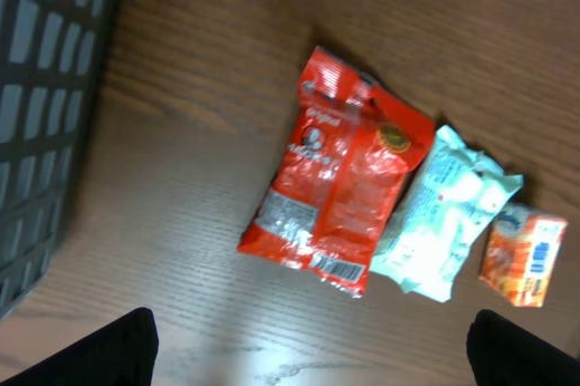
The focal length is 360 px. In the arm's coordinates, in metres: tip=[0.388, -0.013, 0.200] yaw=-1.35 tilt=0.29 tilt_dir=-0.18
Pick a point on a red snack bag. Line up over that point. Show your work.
Red snack bag: at (360, 137)
Spot straight below the gripper: (280, 202)
Gap right in the picture ≈ 0.057 m
Gap up in the picture ≈ 0.048 m
Picture right, in the arm's axes = (cos(yaw), sin(yaw)) = (cos(-1.35), sin(-1.35)) = (0.219, -0.976)
Picture up, in the arm's axes = (-sin(yaw), cos(yaw)) = (0.976, 0.219)
Move = gap right · picture right + gap up · picture up = 0.057 · (0.219, -0.976) + 0.048 · (0.976, 0.219) = (0.059, -0.045) m
Target = tip + move = (0.388, -0.013) + (0.059, -0.045) = (0.447, -0.058) m
Length of the move = √(0.059² + (-0.045)²) = 0.074 m
Lined up before the move (within 0.02 m)? 0.074 ≥ 0.02, so no
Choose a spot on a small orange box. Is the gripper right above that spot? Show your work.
Small orange box: at (526, 230)
Spot straight below the gripper: (280, 202)
Gap right in the picture ≈ 0.186 m
Gap up in the picture ≈ -0.020 m
Picture right, in the arm's axes = (cos(yaw), sin(yaw)) = (cos(-1.35), sin(-1.35)) = (0.219, -0.976)
Picture up, in the arm's axes = (-sin(yaw), cos(yaw)) = (0.976, 0.219)
Move = gap right · picture right + gap up · picture up = 0.186 · (0.219, -0.976) + (-0.020) · (0.976, 0.219) = (0.021, -0.186) m
Target = tip + move = (0.388, -0.013) + (0.021, -0.186) = (0.409, -0.199) m
Length of the move = √(0.021² + (-0.186)²) = 0.187 m
Lined up (within 0.02 m)? 0.187 ≥ 0.02, so no
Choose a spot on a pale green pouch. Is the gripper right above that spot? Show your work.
Pale green pouch: at (459, 193)
Spot straight below the gripper: (280, 202)
Gap right in the picture ≈ 0.141 m
Gap up in the picture ≈ 0.005 m
Picture right, in the arm's axes = (cos(yaw), sin(yaw)) = (cos(-1.35), sin(-1.35)) = (0.219, -0.976)
Picture up, in the arm's axes = (-sin(yaw), cos(yaw)) = (0.976, 0.219)
Move = gap right · picture right + gap up · picture up = 0.141 · (0.219, -0.976) + 0.005 · (0.976, 0.219) = (0.036, -0.137) m
Target = tip + move = (0.388, -0.013) + (0.036, -0.137) = (0.424, -0.150) m
Length of the move = √(0.036² + (-0.137)²) = 0.142 m
Lined up (within 0.02 m)? 0.142 ≥ 0.02, so no
